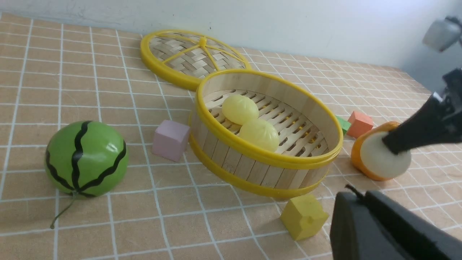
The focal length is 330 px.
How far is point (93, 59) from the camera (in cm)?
55.0
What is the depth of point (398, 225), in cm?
9.3
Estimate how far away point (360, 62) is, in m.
0.959
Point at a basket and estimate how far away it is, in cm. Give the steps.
Location: (281, 174)
Edge pixels: (195, 100), (328, 167)
Apparent size = sqrt((328 - 195)^2 + (167 - 100)^2) = 149 px
Actual size ≈ 19.2 cm
Depth = focal length * actual size / apparent size = 330 * 19.2 / 149 = 42.5 cm
